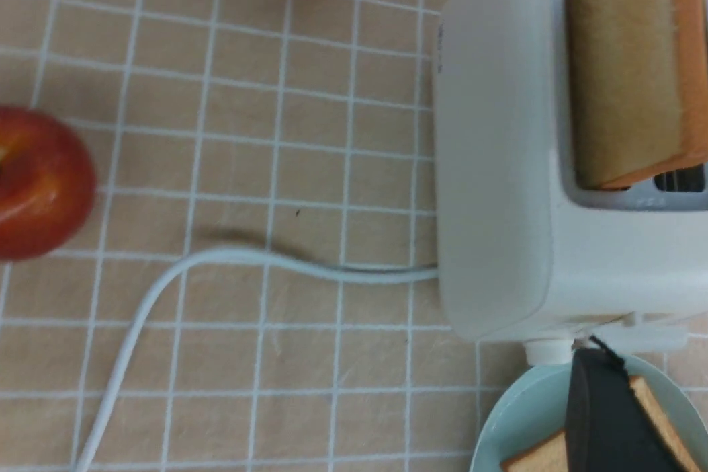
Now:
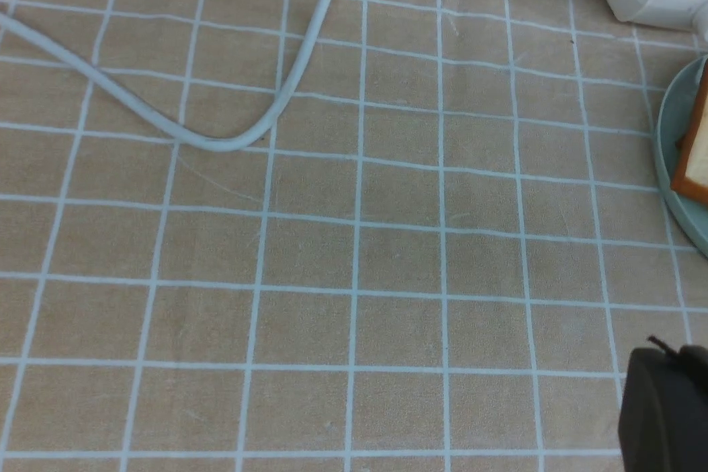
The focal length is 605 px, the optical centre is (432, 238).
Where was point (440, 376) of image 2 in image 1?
out of view
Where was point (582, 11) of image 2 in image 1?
[424, 297]
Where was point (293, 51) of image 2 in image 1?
[92, 412]
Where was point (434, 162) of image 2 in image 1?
out of view
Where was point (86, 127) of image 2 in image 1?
out of view
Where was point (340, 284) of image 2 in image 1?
out of view
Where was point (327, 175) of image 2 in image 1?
out of view
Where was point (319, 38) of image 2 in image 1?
[121, 391]
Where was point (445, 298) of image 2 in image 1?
out of view
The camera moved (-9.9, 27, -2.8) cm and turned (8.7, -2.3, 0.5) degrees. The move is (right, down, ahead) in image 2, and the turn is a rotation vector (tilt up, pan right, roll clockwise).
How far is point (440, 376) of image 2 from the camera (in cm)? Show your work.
Same point in image 1: out of view, so can't triangulate
Depth by eye ≈ 31.6 cm
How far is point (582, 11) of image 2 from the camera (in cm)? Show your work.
Same point in image 1: (424, 297)
Lens distortion: small
Without the rotation = (424, 297) rotated by (-8.7, 2.3, -0.5) degrees = (449, 392)
Shift in y = 392 - 11 = 381 px
Pixels from centre = 392 - 238 = 154 px
Depth = (focal length * move down - pixels from centre * move ahead) / shift = (605 * 27 - 154 * (-2.8)) / 381 = (16335 - (-431.2)) / 381 = 16766.2 / 381 = 44.0 cm
